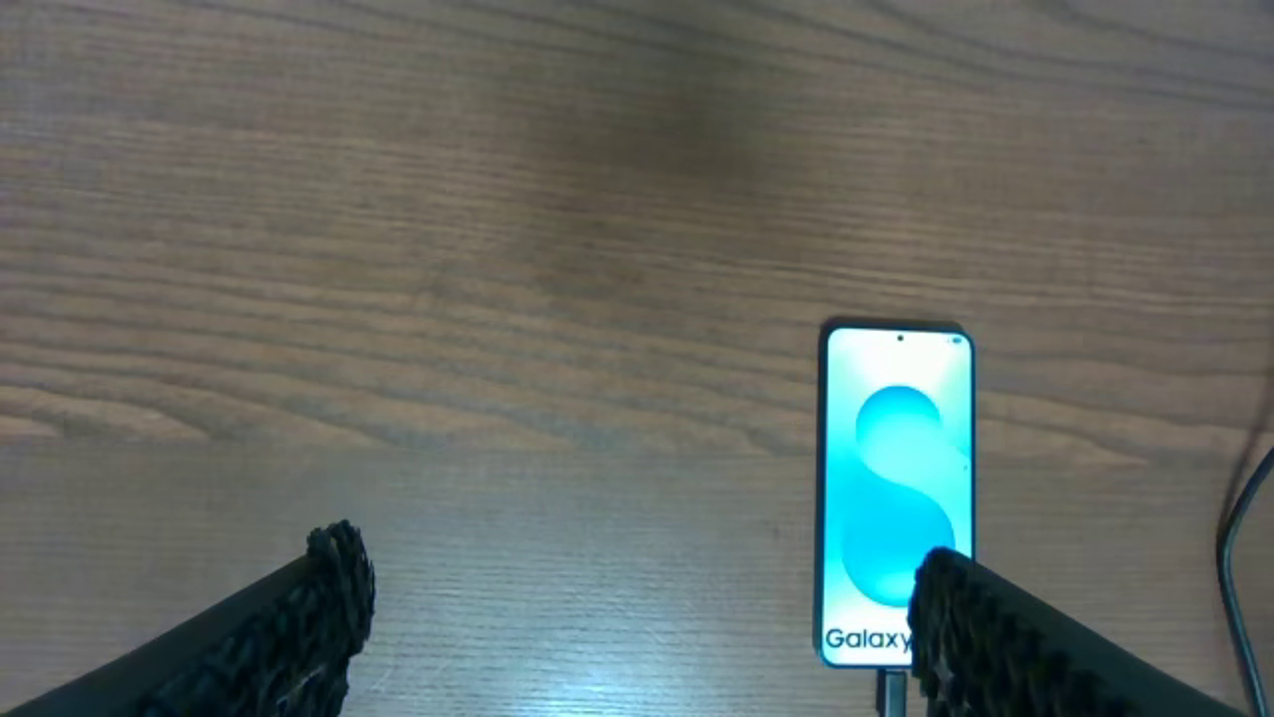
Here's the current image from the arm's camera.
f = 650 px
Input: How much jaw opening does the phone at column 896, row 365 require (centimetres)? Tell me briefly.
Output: The phone at column 896, row 365 is approximately 7.4 cm in width.
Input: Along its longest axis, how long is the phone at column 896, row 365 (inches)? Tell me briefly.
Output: The object referred to as the phone at column 896, row 365 is roughly 6.2 in long.
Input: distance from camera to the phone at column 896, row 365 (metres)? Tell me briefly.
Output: The camera sees the phone at column 896, row 365 at a depth of 0.306 m.
